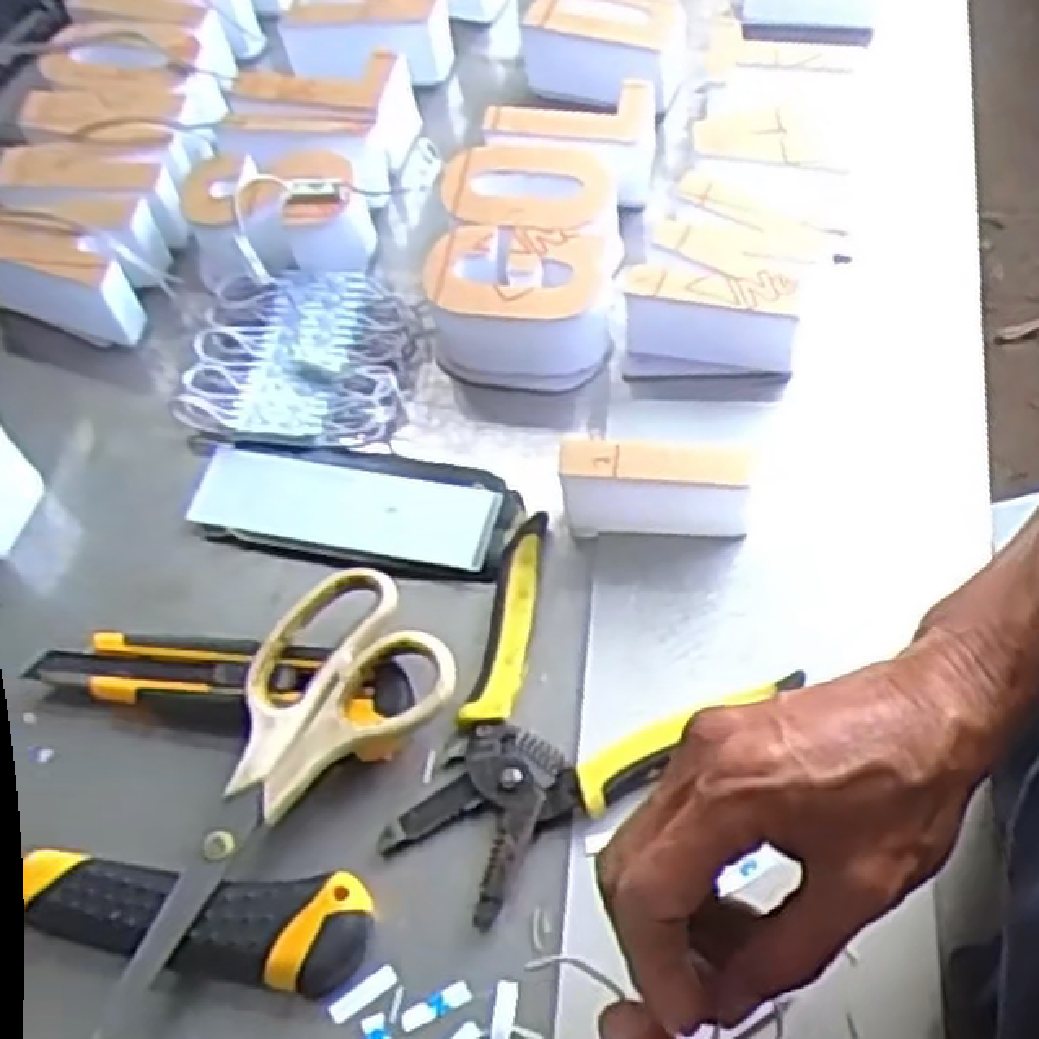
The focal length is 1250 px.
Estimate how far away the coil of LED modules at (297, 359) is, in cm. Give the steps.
Edge pixels: (192, 360), (416, 359)
Real span ≈ 10.8 cm
Span in the image = √((416 − 192)² + (360 − 359)²) = 224 px
Depth = focal length × real span / span in the image = 1250 × 10.8 / 224 = 60.3 cm
